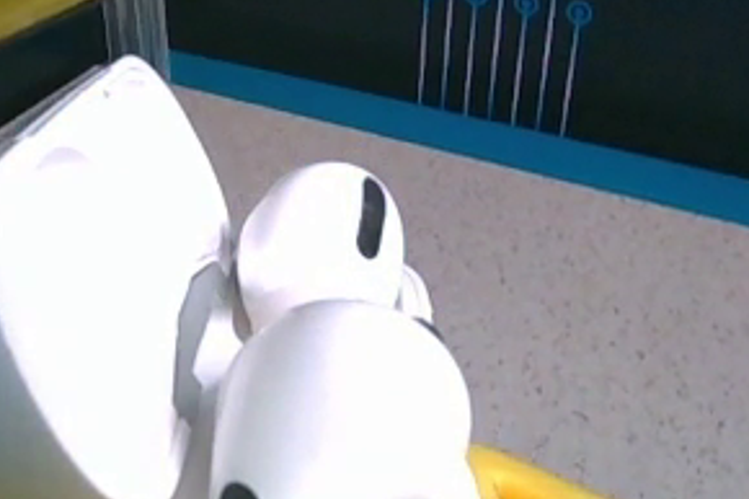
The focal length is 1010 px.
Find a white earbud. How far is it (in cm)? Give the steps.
Position in the image: (344, 414)
Opposite edges: (213, 447), (466, 447)
Apparent span = 466 - 213 = 253 px
Actual span ≈ 1.5 cm
Distance = focal length * actual span / apparent span = 1010 * 1.5 / 253 = 6.0 cm
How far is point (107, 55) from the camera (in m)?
0.852
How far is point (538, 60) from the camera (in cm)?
71.0
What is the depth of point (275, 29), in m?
0.809
